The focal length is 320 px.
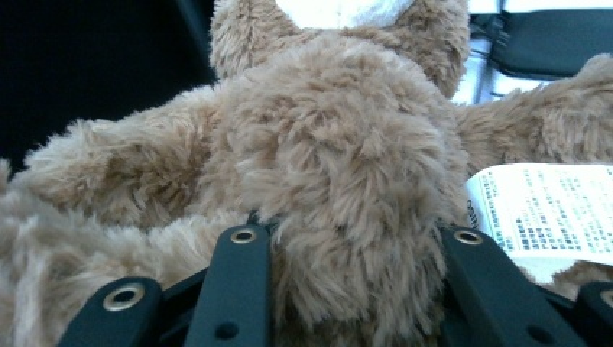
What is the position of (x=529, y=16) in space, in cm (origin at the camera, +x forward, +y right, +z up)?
(84.5, 60.7, 42.4)

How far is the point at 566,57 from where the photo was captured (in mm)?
775

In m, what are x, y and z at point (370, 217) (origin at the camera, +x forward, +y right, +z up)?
(0.070, 0.014, -0.010)

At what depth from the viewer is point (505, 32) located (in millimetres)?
857

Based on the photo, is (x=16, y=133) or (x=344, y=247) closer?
(x=344, y=247)

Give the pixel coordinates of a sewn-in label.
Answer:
(542, 210)

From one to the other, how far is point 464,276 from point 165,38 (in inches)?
59.35

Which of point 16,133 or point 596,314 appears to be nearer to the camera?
point 596,314

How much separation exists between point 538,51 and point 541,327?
1002mm

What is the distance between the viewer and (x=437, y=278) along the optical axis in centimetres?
6.8

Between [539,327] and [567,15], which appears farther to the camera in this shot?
[567,15]

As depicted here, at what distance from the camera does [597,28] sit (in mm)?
771

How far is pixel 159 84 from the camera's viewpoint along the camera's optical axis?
55.42 inches

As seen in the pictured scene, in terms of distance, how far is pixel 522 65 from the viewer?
813 mm

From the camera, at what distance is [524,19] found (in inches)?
33.41

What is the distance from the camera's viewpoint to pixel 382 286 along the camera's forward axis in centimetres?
6.7
